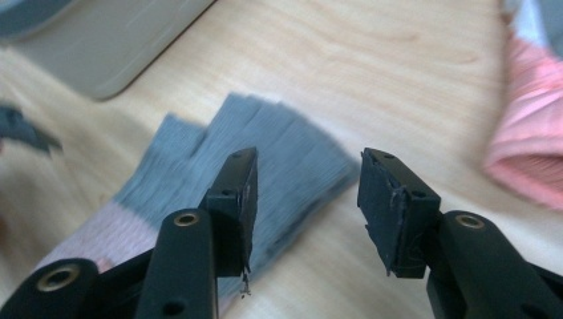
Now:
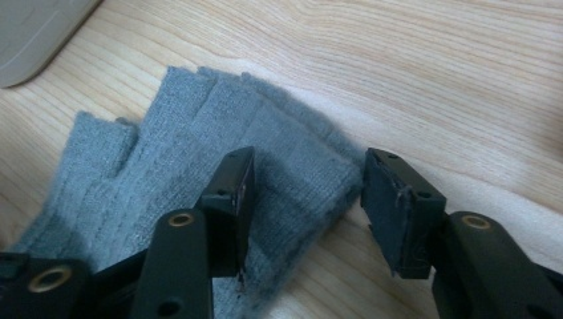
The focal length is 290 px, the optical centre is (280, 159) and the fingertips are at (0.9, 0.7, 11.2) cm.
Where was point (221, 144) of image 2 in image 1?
[263, 143]
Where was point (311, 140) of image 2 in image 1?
[323, 144]
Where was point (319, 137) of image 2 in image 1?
[329, 143]
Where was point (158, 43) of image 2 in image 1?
[212, 77]
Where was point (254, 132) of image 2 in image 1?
[285, 137]
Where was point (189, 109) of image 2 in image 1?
[242, 120]
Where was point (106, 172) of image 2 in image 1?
[185, 153]
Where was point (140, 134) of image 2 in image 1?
[208, 132]
